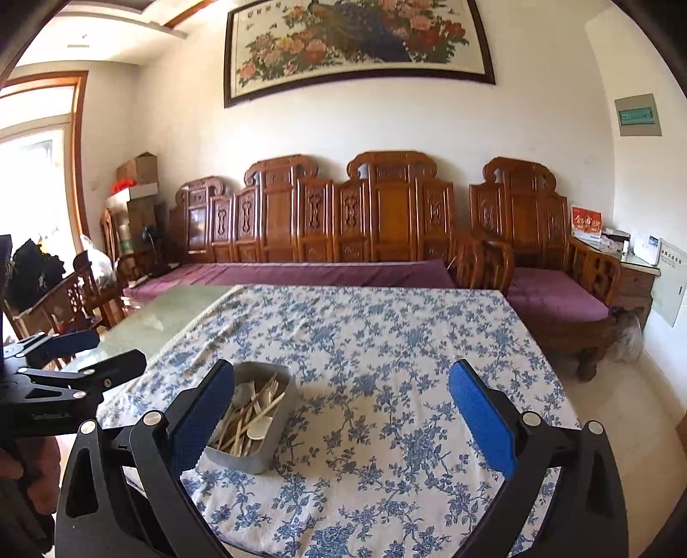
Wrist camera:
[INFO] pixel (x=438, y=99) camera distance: 1.2 m.
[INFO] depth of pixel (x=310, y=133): 1.4 m.
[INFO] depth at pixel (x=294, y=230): 1.6 m.
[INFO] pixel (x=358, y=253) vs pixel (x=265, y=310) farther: Pixel (x=358, y=253).
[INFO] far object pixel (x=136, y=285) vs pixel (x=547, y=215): Pixel (x=136, y=285).
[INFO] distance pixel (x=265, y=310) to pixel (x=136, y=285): 1.3 m.
